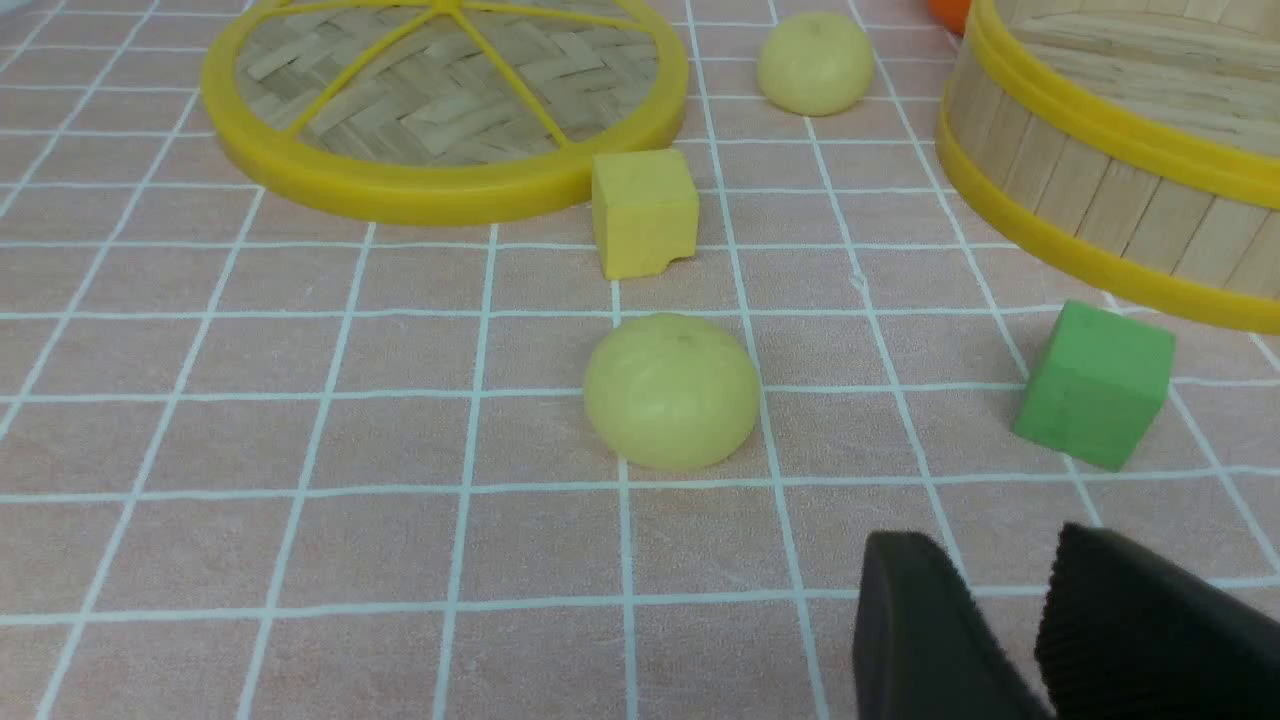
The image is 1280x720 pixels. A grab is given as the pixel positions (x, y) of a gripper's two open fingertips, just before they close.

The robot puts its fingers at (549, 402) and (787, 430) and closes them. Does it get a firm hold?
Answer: Yes

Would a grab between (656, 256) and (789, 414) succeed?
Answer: No

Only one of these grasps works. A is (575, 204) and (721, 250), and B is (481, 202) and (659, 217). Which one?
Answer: A

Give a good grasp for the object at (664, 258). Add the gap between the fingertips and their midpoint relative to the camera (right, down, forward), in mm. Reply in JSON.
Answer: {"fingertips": [[567, 237], [710, 224]], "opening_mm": 58, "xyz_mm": [-2, -55, 354]}

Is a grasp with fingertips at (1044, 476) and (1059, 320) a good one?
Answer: Yes

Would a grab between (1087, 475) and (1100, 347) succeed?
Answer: Yes

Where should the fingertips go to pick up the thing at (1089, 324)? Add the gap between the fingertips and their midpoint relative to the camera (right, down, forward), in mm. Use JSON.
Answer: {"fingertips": [[994, 370], [1170, 434]], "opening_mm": 57, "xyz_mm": [144, 10, 301]}

